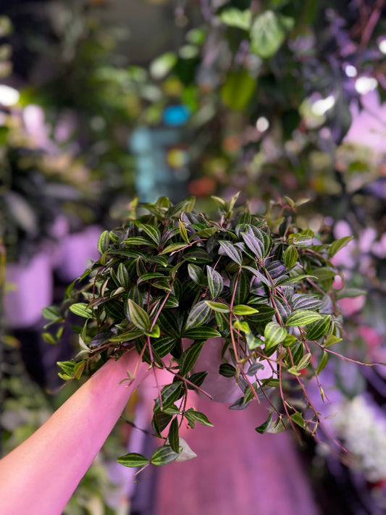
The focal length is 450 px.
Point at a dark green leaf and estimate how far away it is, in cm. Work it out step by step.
Pixel: (269, 33)
Edges: (257, 54), (279, 14)
Span in pixels = sqrt((279 - 257)**2 + (54 - 14)**2) = 46 px
Real span ~ 8.9 cm
Depth = focal length * real span / span in pixels = 450 * 8.9 / 46 = 87.1 cm
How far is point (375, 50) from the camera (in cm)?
95.0
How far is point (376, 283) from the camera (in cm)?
115.7
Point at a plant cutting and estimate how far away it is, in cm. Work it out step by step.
Pixel: (210, 310)
Edges: (45, 310), (340, 316)
Span in pixels = sqrt((340 - 45)**2 + (316 - 310)**2) = 295 px
Real span ~ 33.1 cm
Depth = focal length * real span / span in pixels = 450 * 33.1 / 295 = 50.5 cm
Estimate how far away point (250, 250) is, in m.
0.497
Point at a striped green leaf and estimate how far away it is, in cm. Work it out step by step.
Pixel: (293, 279)
Edges: (274, 283), (314, 275)
Span in pixels = sqrt((314 - 274)**2 + (283 - 275)**2) = 41 px
Real span ~ 4.5 cm
Depth = focal length * real span / span in pixels = 450 * 4.5 / 41 = 49.4 cm
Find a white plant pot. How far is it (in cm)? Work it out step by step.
Pixel: (214, 378)
Edges: (183, 338), (242, 392)
Span in pixels = sqrt((242 - 183)**2 + (392 - 338)**2) = 80 px
Real span ~ 9.8 cm
Depth = focal length * real span / span in pixels = 450 * 9.8 / 80 = 55.1 cm
